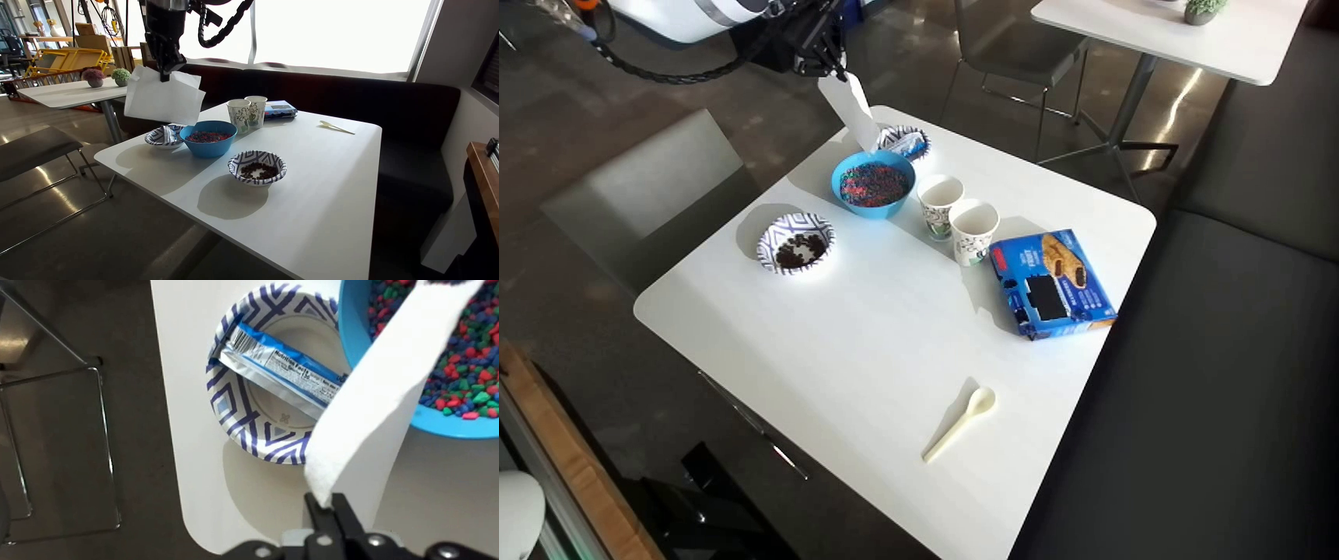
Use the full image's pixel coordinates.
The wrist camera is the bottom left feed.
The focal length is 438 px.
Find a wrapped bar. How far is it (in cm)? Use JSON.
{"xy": [283, 367], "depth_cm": 35.7}
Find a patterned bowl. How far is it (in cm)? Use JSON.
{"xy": [246, 418], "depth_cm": 39.6}
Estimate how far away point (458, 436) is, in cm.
28.1
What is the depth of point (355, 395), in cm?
16.5
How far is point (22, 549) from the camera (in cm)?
168.5
